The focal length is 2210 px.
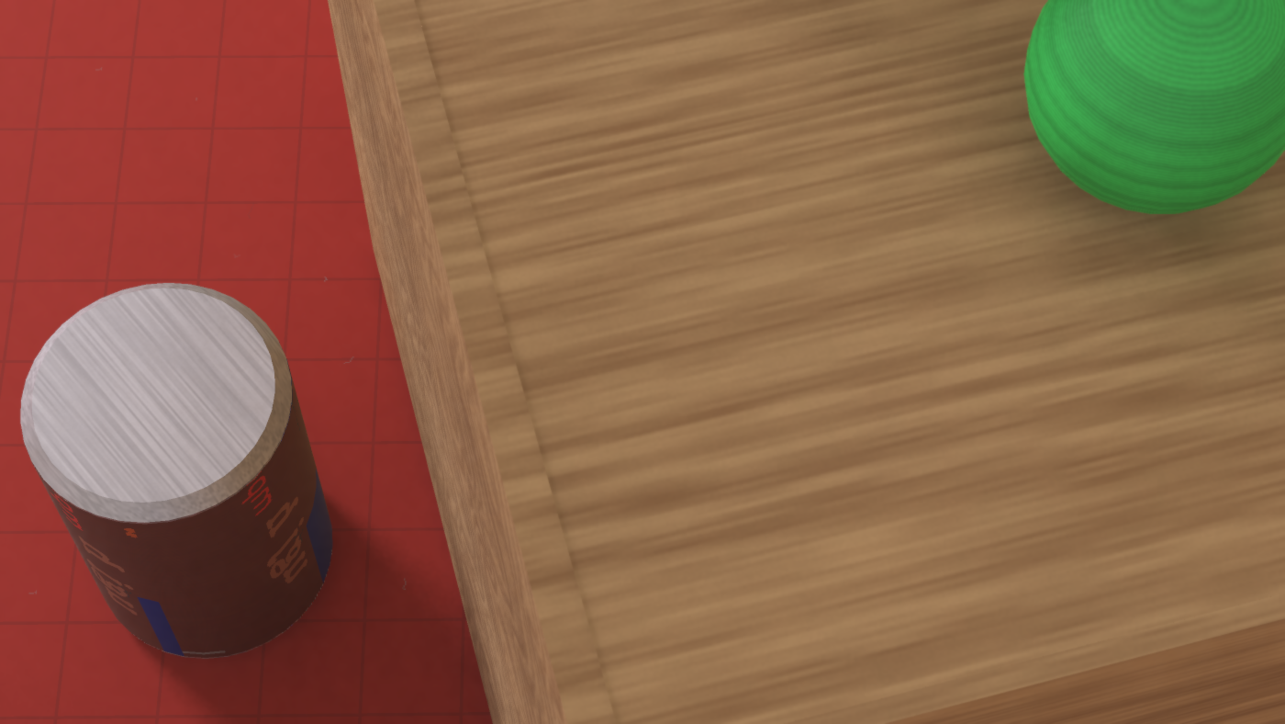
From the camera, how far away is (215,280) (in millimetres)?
747

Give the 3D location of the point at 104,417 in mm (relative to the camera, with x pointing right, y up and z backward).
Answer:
(-146, -15, -599)

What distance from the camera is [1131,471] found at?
1.186 ft

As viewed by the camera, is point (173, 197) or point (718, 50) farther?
point (173, 197)

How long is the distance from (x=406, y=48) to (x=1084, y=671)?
0.534ft

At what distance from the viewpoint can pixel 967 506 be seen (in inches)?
14.10

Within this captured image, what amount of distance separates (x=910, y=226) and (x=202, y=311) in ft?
0.942

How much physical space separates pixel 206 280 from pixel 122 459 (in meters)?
0.163

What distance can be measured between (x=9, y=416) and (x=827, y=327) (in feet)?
1.385

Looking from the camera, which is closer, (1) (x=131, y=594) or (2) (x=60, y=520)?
(1) (x=131, y=594)

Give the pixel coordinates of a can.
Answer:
(181, 467)

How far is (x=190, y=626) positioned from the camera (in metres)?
0.654

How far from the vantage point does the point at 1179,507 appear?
358 millimetres

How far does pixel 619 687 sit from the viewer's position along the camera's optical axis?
0.343m

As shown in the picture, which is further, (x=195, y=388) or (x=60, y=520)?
(x=60, y=520)

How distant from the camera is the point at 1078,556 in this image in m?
0.354

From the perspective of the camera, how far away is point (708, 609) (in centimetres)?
34.9

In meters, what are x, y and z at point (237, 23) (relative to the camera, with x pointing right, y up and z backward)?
(-0.146, 0.122, -0.798)
